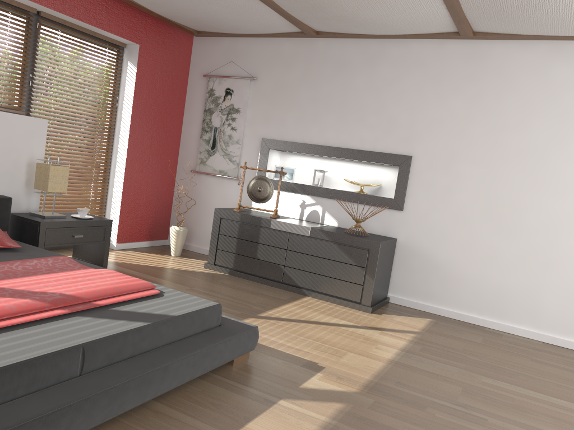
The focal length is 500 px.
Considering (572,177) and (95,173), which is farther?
(95,173)

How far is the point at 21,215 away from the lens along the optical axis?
3.90 meters

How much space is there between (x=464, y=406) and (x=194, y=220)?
3799 millimetres

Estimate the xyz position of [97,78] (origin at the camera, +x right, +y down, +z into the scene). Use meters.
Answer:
(-1.84, -1.33, 4.84)

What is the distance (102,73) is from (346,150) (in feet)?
8.19

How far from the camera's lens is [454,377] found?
297cm

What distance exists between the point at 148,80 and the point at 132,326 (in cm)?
363

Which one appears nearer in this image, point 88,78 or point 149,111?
point 88,78

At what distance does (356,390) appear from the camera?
258 centimetres

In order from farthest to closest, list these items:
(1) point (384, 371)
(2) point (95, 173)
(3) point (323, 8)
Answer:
(2) point (95, 173), (3) point (323, 8), (1) point (384, 371)

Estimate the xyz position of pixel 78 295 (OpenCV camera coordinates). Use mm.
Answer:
(-973, 379, 2323)

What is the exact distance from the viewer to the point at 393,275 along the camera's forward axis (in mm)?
4632

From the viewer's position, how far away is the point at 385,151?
4.65m

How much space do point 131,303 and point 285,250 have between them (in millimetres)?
2191

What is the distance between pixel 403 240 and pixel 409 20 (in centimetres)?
189

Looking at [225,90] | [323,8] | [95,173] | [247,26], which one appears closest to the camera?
[323,8]

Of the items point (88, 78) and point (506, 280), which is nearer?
point (506, 280)

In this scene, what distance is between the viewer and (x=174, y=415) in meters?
2.07

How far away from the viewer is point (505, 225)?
4.18 metres

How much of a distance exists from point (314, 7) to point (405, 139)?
1469 millimetres

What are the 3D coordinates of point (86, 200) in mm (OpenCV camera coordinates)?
(-1997, -142, 4955)

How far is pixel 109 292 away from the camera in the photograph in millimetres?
2465

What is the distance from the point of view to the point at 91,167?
16.3 feet
